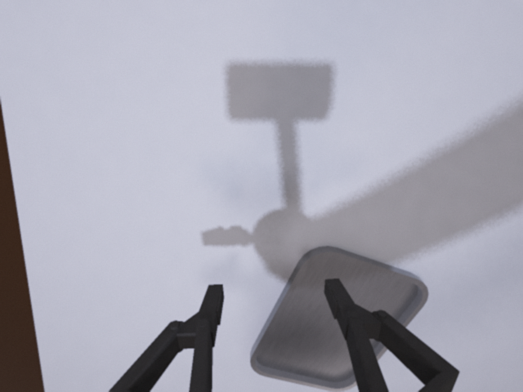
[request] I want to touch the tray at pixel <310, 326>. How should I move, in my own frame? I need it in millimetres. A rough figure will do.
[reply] Right by 60mm, down by 157mm, forward by 102mm.
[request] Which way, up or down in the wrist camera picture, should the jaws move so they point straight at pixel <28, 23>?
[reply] Up.
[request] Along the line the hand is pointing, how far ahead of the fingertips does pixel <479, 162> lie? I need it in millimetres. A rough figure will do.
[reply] Roughly 101mm.
